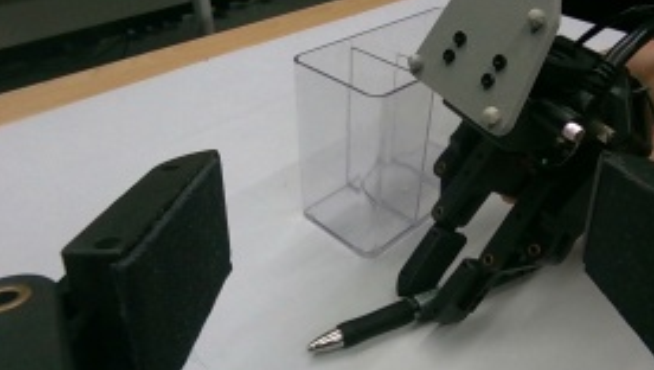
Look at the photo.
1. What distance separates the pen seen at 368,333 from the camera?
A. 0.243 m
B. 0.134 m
A
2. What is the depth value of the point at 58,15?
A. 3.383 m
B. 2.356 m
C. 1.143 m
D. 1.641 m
D
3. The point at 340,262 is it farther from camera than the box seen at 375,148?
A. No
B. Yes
B
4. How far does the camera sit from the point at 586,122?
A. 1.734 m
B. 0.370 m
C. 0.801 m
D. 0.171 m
D
